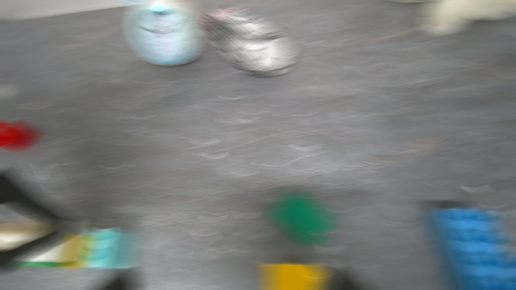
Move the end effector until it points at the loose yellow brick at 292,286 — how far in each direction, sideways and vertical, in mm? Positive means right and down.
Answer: (+49, +82)
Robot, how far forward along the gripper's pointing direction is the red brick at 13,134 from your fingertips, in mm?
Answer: 226
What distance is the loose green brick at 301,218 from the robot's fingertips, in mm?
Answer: 123
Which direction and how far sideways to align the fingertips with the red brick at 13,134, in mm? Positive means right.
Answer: -329
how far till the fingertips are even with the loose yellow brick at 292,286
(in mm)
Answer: 51
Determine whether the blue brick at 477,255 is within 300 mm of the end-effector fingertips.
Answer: yep
